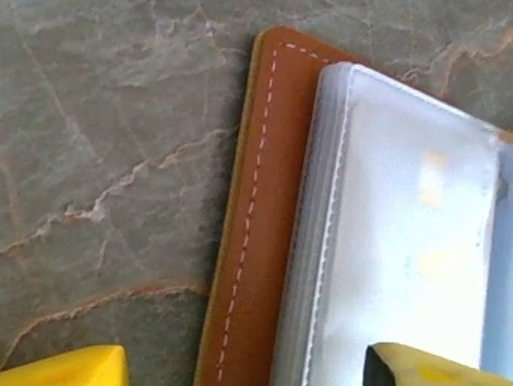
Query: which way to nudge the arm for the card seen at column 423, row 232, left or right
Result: Right for the card seen at column 423, row 232.
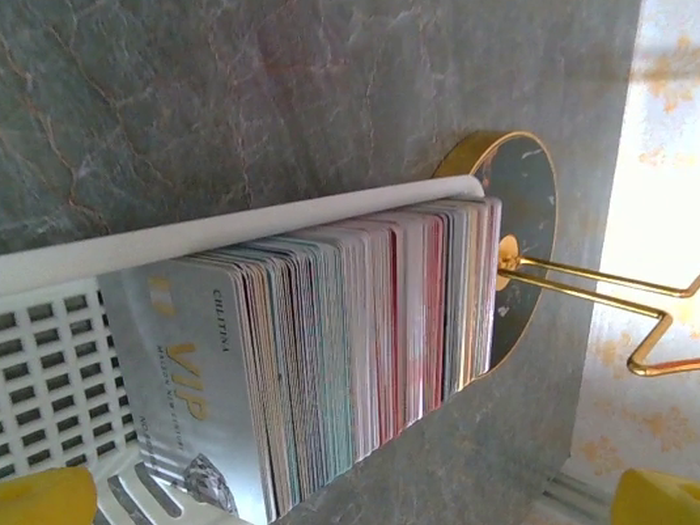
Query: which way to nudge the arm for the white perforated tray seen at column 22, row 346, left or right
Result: Left for the white perforated tray seen at column 22, row 346.
